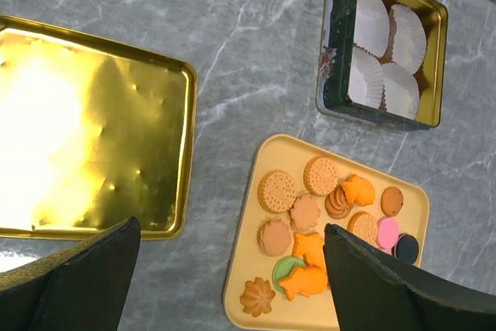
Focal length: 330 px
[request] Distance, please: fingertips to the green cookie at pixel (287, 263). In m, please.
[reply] 0.254 metres away.
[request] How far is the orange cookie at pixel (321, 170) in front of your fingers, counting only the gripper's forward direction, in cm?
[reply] About 19.5 centimetres.
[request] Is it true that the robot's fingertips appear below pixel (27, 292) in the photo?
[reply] No.
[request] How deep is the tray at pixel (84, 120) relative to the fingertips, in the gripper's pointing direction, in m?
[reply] Something like 0.152 metres.
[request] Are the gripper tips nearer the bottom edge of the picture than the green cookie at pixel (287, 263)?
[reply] No.
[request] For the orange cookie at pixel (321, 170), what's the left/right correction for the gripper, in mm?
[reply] 98 millimetres to the right or so.
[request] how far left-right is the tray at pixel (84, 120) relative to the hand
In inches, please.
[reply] Maybe 5.5 inches to the left.
